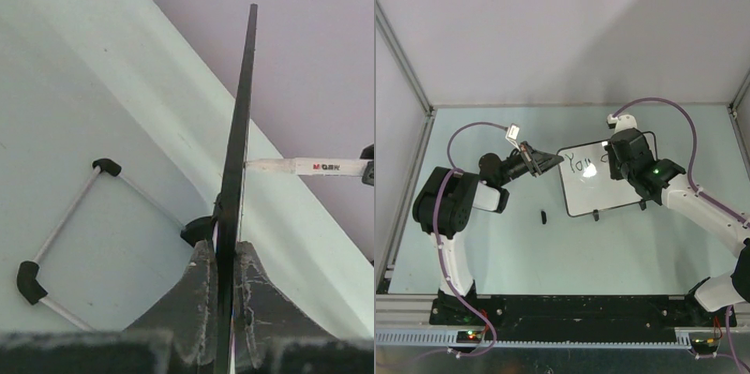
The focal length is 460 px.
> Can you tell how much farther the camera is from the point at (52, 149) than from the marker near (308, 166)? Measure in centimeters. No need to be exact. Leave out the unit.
11
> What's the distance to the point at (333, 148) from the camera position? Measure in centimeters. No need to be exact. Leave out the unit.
77
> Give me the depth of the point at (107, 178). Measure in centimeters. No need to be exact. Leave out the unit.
40
